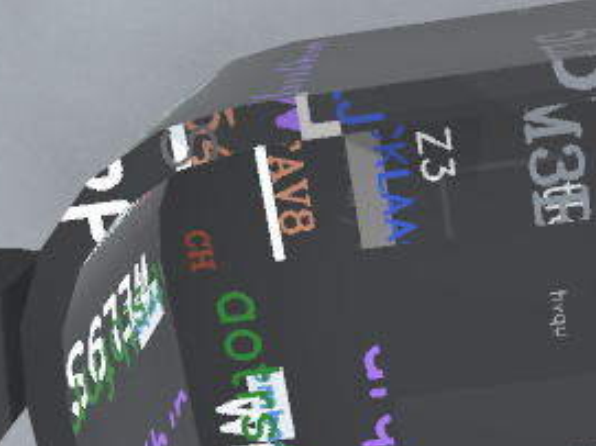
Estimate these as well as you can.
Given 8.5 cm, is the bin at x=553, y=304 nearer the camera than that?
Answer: no
